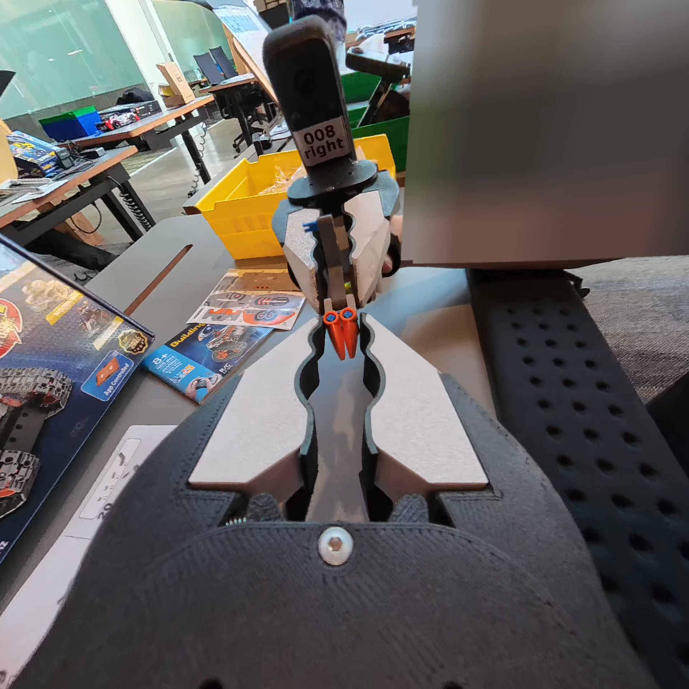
Question: Nearer to camera: the point at (258, 216), or the point at (372, 312)?
Answer: point at (372, 312)

Question: In the actual world, the point at (258, 216) is how far from the point at (303, 447) (centimeters)? A rough figure will do. Digits only.
Answer: 44

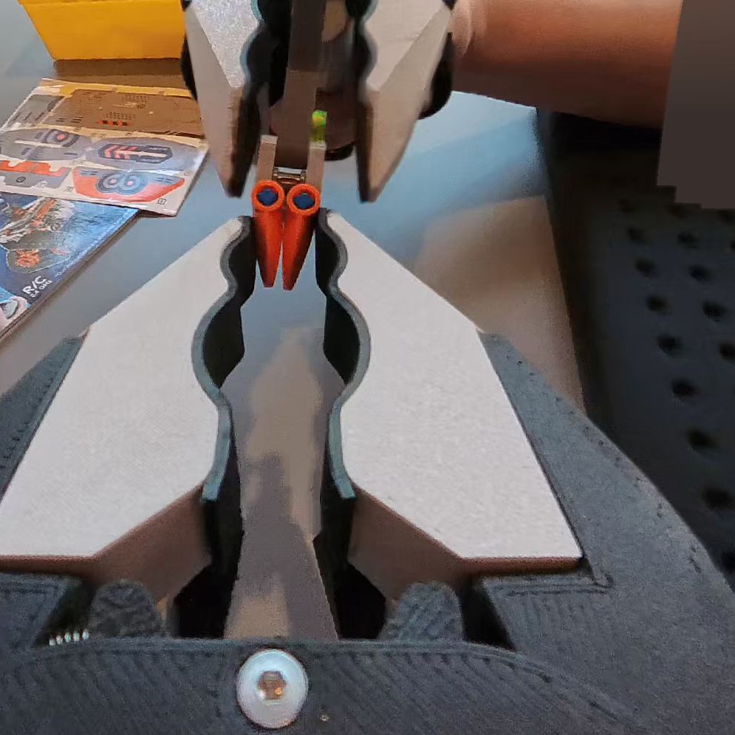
Question: Nearer to camera: the point at (19, 219), or the point at (425, 380)?
Answer: point at (425, 380)

Question: In the actual world, the point at (205, 68) is how far from the point at (425, 380) (centimeters)? A rough figure will do. Digits only.
Answer: 11

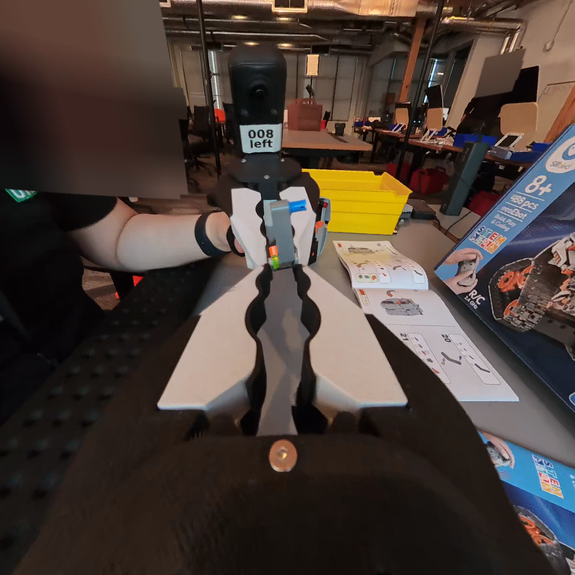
Question: Nearer to camera: the point at (232, 393), or the point at (559, 348)?
Answer: point at (232, 393)

Question: In the actual world, the point at (270, 556) is how far from the point at (559, 348) (centimeters)? A rough figure will do. Digits only.
Answer: 32

